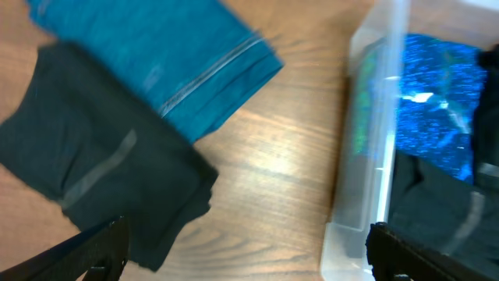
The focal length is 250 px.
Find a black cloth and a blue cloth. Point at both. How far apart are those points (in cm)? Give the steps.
Black cloth: at (90, 147), depth ≈ 27.6 cm
Blue cloth: at (175, 47), depth ≈ 29.2 cm
Gap across the image ≈ 14.6 cm
Depth gap = 29.2 - 27.6 = 1.6 cm
Straight-line distance = √(gap across the image² + depth gap²) = √(14.6² + 1.6²) = 14.7 cm
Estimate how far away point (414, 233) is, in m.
0.271
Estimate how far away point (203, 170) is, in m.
0.284
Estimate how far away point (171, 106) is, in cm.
28.7
